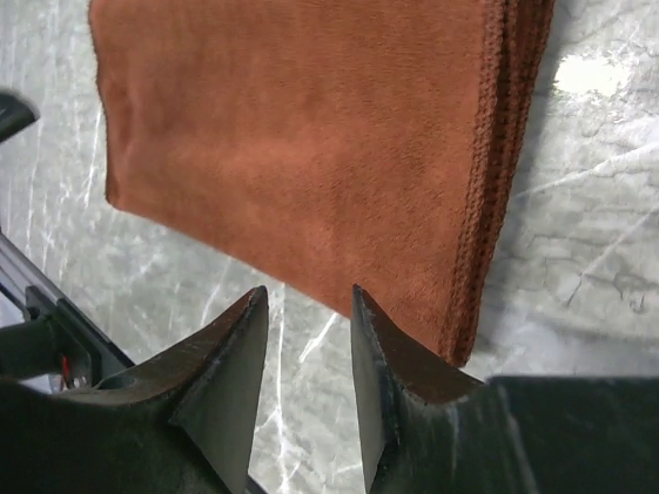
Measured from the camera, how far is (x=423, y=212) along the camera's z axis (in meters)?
0.174

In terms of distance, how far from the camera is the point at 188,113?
270 mm

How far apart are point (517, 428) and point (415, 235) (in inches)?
5.83

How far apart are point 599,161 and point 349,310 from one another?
115mm

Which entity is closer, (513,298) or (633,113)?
(633,113)

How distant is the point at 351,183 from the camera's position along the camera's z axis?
0.637 ft

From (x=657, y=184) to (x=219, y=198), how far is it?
20.2 cm

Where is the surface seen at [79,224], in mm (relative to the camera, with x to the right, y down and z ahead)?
(-246, -22, 448)

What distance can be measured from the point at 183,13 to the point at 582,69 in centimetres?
20.5

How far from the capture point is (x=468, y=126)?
156 mm

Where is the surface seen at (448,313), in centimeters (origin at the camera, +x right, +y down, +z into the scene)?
(4.4, 2.5, 17.2)

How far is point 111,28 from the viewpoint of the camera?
298 millimetres

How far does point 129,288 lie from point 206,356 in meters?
0.335

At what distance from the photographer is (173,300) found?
34.2 centimetres

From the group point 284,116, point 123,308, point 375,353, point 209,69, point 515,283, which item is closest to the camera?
point 375,353

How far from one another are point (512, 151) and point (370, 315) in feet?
0.263

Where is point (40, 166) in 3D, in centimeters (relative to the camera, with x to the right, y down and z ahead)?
(-32.0, -9.0, 50.3)

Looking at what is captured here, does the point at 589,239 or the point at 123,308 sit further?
the point at 123,308

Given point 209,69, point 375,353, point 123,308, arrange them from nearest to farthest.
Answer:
point 375,353 → point 209,69 → point 123,308

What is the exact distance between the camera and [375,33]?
0.572ft

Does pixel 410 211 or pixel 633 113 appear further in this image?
pixel 410 211

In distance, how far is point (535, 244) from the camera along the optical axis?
0.538ft

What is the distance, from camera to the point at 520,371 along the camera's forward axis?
0.174m
